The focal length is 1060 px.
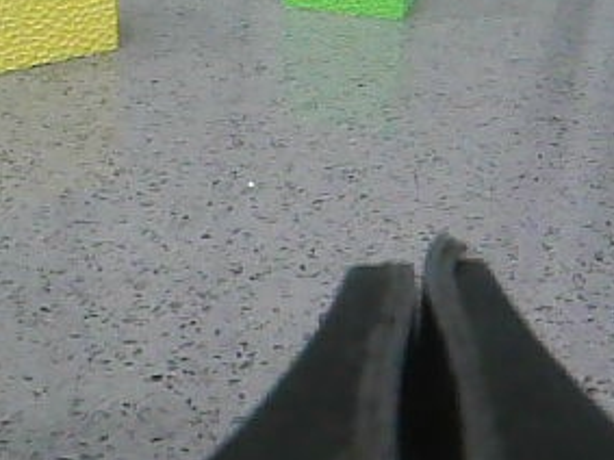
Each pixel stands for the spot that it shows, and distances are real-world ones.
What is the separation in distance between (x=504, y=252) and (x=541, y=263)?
0.038ft

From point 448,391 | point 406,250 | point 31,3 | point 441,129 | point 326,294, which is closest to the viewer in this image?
point 448,391

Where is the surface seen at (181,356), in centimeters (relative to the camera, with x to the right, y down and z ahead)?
(-3.0, 3.0, 26.8)

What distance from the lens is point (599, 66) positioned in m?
0.457

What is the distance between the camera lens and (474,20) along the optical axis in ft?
1.655

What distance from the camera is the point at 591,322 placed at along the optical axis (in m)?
0.283

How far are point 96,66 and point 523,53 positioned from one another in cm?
18.5

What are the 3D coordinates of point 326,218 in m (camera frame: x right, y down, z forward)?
(0.006, -0.004, 0.329)

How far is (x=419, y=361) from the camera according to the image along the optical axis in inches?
4.42

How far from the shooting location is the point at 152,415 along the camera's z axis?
0.820 feet

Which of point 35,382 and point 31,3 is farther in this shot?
point 31,3

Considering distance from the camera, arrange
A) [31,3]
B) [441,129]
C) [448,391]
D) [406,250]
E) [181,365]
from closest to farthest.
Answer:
[448,391] < [181,365] < [406,250] < [441,129] < [31,3]

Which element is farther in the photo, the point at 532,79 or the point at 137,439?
the point at 532,79

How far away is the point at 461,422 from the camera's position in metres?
0.087

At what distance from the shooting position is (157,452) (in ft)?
0.785

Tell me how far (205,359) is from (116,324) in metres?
0.027

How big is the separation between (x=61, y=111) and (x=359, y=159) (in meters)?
0.111

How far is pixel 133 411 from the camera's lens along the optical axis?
250 millimetres

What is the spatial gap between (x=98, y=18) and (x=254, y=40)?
68 mm

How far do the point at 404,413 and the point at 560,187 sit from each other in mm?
263

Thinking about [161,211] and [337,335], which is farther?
[161,211]

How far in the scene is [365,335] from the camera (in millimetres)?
101

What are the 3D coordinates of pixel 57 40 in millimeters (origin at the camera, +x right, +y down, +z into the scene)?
(-99, -76, 431)
